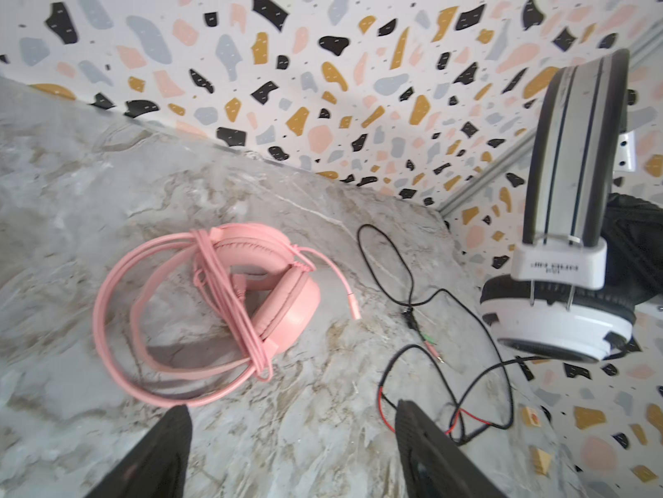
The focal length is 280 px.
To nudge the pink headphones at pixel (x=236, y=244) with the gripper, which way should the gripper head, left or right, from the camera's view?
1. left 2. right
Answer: 1
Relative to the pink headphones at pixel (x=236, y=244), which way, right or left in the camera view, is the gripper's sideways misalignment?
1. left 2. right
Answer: 2
